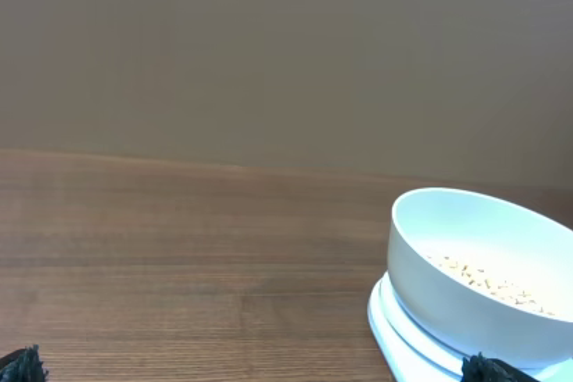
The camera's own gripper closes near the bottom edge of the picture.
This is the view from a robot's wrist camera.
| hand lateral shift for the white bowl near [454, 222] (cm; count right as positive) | 16.7 |
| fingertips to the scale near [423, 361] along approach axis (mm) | 168 |
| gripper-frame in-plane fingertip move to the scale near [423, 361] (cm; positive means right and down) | [11.0, 15.7] |
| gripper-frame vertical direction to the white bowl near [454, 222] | down |
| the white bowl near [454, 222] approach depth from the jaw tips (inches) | 11.3 |
